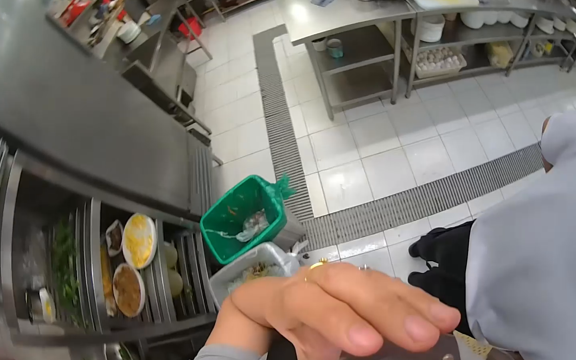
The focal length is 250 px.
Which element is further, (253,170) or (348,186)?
(253,170)

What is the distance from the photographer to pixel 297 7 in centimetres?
226.8

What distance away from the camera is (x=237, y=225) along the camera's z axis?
1358 mm

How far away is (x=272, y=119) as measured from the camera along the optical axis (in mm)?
1916

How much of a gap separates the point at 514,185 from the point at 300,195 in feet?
5.184

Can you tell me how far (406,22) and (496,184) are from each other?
4.072 ft

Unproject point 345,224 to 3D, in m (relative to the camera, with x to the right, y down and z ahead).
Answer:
(0.363, 0.281, 1.513)

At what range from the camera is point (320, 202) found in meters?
1.591

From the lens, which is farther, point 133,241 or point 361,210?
point 361,210

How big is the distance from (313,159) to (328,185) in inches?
8.81

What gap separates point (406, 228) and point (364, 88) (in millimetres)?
1036

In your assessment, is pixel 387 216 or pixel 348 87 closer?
pixel 387 216

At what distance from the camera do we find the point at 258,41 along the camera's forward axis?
2265mm

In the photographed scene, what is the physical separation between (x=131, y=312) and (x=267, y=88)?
1.910 meters

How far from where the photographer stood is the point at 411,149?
1.486 m

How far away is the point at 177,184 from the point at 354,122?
48.72 inches

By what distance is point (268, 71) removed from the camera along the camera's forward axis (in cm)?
210.1

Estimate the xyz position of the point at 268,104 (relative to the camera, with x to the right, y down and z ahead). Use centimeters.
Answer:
(-16.9, -62.4, 198.5)

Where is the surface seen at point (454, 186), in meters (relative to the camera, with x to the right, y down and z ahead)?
(1.111, 0.047, 1.380)

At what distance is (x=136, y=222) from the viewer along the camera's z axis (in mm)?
908

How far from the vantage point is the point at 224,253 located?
114.0 cm
